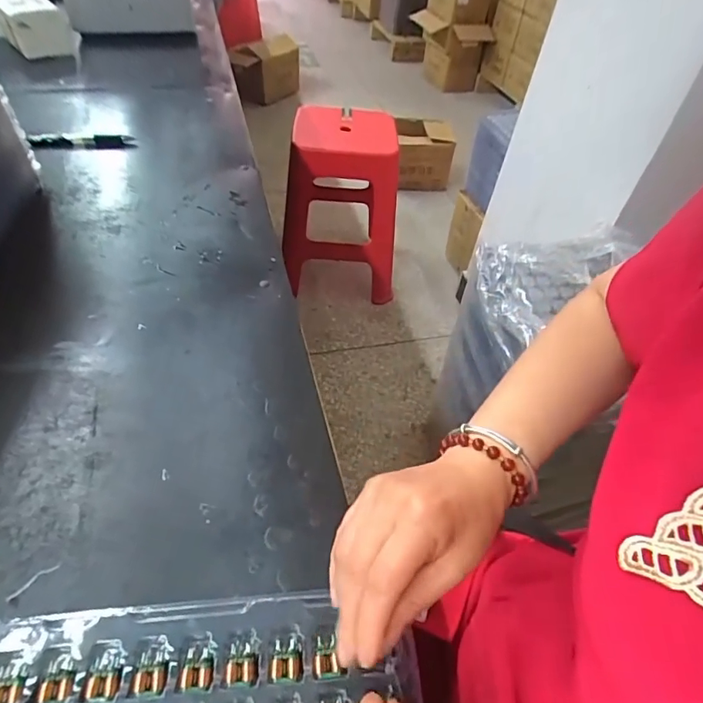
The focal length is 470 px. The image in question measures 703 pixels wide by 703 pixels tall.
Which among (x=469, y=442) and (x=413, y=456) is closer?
(x=469, y=442)

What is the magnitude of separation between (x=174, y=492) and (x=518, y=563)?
0.809 feet

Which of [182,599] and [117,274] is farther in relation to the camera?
[117,274]

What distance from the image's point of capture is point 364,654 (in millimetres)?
232

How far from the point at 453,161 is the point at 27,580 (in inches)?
79.93

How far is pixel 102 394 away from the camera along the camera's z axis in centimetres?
38.3

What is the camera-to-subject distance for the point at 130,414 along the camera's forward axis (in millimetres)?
373

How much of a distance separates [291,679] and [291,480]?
11.8cm

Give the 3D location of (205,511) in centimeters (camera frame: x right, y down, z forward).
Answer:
(-10.0, 10.9, 32.2)

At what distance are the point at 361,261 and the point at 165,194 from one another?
91.5cm

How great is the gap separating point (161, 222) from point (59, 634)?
1.415ft

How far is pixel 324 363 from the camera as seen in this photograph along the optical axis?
4.374 ft

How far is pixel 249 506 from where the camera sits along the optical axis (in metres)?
0.32

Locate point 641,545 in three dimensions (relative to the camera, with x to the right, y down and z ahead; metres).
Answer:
(0.112, 0.075, 0.181)

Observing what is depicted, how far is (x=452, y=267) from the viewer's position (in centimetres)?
158.6

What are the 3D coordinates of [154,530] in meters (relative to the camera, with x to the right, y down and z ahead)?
(-0.131, 0.120, 0.314)

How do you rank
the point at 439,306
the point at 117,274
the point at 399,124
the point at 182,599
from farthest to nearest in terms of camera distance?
the point at 399,124 → the point at 439,306 → the point at 117,274 → the point at 182,599

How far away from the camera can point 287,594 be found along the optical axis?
0.939ft

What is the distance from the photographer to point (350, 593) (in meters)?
0.24

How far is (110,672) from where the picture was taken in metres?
0.25

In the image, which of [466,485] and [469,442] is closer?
[466,485]

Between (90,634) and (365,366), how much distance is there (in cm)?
110.8

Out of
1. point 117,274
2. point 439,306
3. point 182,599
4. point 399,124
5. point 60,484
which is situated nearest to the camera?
point 182,599
